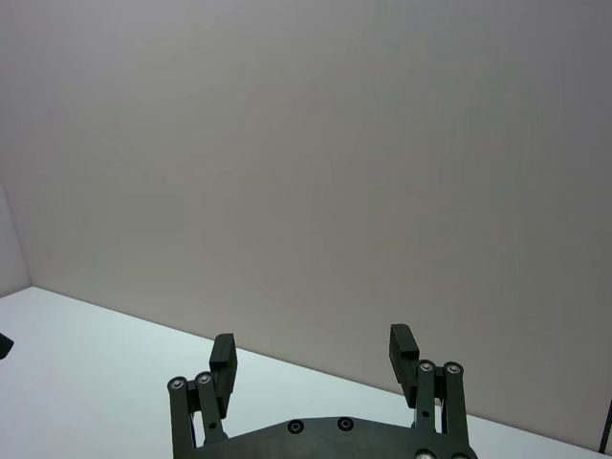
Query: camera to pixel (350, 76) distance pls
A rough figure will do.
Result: It's 370 mm away.
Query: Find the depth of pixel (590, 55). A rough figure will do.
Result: 285 mm or so.
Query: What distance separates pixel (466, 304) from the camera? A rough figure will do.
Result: Around 387 mm.
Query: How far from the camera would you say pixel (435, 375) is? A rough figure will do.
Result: It's about 138 mm away.
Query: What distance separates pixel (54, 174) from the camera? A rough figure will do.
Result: 641 mm from the camera.
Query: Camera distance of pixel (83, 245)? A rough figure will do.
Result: About 666 mm from the camera.
